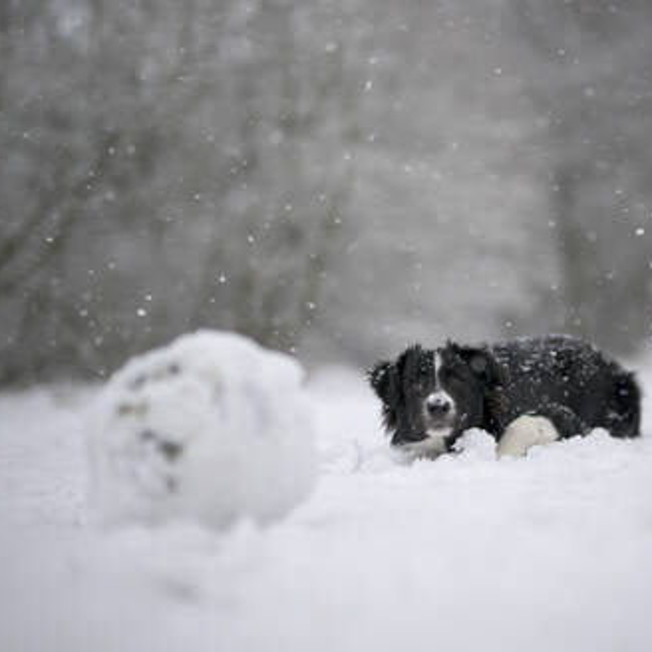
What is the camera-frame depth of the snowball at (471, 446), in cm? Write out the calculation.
Edges: (452, 446), (496, 446)
Actual span parallel to the image plane ≈ 28.0 cm
Span in the image = 496 − 452 = 44 px
Focal length ≈ 650 px
Distance = focal length × actual span / span in the image = 650 × 28.0 / 44 = 413.6 cm
